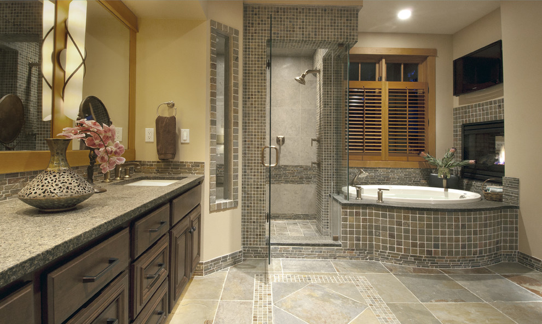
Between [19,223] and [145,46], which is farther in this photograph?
[145,46]

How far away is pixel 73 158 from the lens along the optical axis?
159 centimetres

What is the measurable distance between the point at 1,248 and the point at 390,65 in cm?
413

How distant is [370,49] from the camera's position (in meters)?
3.60

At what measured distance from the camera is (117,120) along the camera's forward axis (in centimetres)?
209

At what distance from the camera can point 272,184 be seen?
13.2ft

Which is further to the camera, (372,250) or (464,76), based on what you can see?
(464,76)

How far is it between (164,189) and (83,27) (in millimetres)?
1092

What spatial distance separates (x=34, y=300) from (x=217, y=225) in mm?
1795

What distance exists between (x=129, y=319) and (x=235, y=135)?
167cm

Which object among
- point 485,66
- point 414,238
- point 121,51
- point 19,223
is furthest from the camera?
point 485,66

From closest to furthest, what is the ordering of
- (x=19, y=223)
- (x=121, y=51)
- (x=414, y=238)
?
(x=19, y=223) < (x=121, y=51) < (x=414, y=238)

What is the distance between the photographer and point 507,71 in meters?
2.67

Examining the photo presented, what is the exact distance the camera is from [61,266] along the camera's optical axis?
685 millimetres

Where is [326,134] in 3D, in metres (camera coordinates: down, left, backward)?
(-0.31, -0.64, -3.14)

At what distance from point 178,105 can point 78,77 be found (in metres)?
0.79

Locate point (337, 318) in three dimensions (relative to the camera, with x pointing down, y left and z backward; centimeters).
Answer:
(98, -42, -170)

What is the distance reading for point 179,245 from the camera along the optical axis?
1.68 m

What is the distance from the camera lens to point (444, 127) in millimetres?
3611

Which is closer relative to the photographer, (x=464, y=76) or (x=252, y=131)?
(x=252, y=131)

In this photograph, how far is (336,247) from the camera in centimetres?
266

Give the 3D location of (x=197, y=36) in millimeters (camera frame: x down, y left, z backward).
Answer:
(-1049, 618, -2281)

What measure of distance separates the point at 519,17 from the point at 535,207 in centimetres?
176
